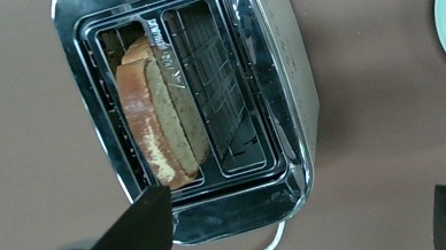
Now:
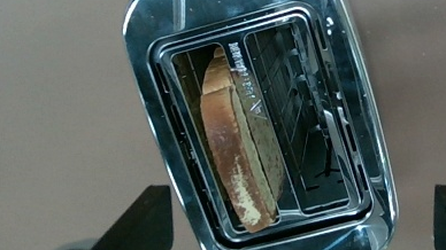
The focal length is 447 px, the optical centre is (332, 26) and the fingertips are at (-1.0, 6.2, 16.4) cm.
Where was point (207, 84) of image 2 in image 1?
[127, 56]
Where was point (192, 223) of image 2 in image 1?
[123, 184]
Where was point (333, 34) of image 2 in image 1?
[240, 10]
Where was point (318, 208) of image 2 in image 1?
[239, 169]
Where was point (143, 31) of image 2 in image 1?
[68, 10]
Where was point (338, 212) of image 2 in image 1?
[255, 173]
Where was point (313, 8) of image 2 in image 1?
out of view
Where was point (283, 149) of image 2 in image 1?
[204, 116]
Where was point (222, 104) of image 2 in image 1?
[135, 73]
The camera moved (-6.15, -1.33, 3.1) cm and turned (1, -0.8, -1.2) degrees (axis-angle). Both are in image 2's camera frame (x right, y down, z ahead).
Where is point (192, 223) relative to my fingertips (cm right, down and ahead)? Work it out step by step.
In image 1: (123, 184)
Lens distortion: small
Corrected for the turn = (123, 184) rotated by (-1, 0.8, 1.2) degrees = (126, 187)
Shift in x = 126 - 192 = -66 px
Pixels from centre = 126 - 332 = -206 px
Depth = (focal length × move right - pixels from centre × move ahead) / shift = (447 × (-6.15) - (-206) × 3.1) / (-66) = (-2749.05 - (-638.6)) / (-66) = -2110.45 / (-66) = 32.0 cm
Right of the camera = (x - centre x) × depth / focal length = (192 - 332) × 32.0 / 447 = -10.0 cm
Down from the camera = (y - centre y) × depth / focal length = (223 - 26) × 32.0 / 447 = 14.1 cm
Offset = (right, down, depth) - fingertips = (-10.0, 14.1, 32.0) - (-1.0, 6.2, 16.4) = (-9.0, 7.9, 15.6) cm
Between the fingers? no
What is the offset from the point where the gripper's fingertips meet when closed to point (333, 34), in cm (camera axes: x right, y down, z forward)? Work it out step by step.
In image 1: (240, 10)
Lens distortion: small
Corrected for the turn = (240, 10) rotated by (-1, 0.8, 1.2) degrees = (247, 16)
Shift in x = 247 - 333 = -86 px
Pixels from centre = 247 - 332 = -85 px
Depth = (focal length × move right - pixels from centre × move ahead) / shift = (447 × (-6.15) - (-85) × 3.1) / (-86) = (-2749.05 - (-263.5)) / (-86) = -2485.55 / (-86) = 28.9 cm
Right of the camera = (x - centre x) × depth / focal length = (333 - 332) × 28.9 / 447 = 0.1 cm
Down from the camera = (y - centre y) × depth / focal length = (34 - 26) × 28.9 / 447 = 0.5 cm
Offset = (right, down, depth) - fingertips = (0.1, 0.5, 28.9) - (-1.0, 6.2, 16.4) = (1.1, -5.7, 12.5) cm
Between the fingers? no
